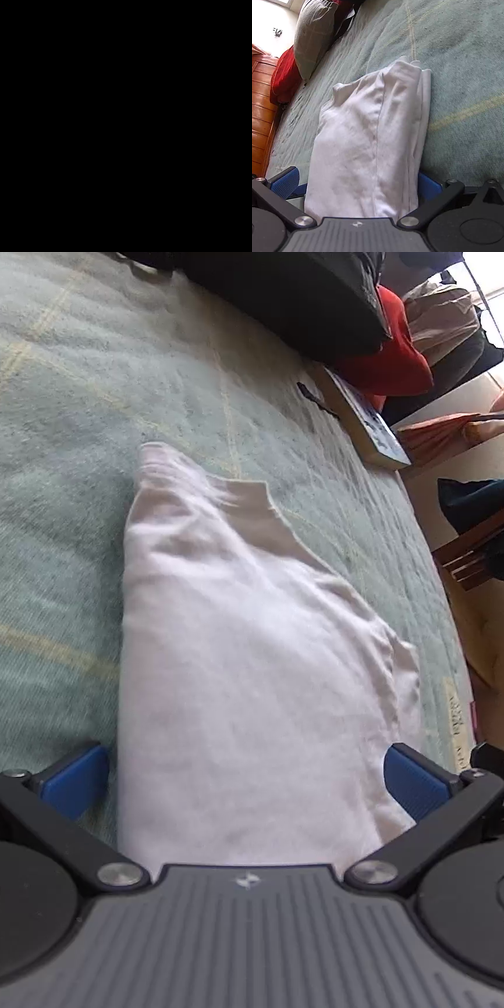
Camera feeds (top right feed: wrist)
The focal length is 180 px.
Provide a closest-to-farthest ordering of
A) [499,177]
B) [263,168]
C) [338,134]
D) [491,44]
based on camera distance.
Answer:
[499,177]
[491,44]
[338,134]
[263,168]

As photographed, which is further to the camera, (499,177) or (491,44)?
(491,44)

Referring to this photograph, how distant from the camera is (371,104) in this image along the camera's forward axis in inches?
7.45

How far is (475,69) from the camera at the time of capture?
0.411 feet

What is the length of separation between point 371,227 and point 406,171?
0.289ft

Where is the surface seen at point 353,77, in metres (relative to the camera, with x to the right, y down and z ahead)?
(-0.043, -0.087, 0.312)

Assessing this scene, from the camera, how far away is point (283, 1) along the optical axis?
201.6cm

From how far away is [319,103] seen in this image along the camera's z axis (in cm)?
45.8

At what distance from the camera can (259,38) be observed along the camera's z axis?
66.22 inches

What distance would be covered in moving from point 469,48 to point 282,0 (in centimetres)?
306.7

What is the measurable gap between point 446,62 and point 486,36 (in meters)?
0.048

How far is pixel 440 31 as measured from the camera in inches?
6.54

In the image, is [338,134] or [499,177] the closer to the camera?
[499,177]

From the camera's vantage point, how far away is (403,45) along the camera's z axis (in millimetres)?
215

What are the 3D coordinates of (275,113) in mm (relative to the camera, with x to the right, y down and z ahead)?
(-927, -119, 1432)

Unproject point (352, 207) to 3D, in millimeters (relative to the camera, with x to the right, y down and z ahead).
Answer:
(-25, 84, 170)

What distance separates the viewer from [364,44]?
12.99 inches

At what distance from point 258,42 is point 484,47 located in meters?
2.370

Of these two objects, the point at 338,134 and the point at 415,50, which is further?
the point at 338,134

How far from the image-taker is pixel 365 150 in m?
0.179

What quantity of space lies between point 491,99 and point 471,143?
3.5 cm

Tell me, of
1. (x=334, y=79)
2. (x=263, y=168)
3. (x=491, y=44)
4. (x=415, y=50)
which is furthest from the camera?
(x=263, y=168)

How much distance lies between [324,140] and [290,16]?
2.784 m
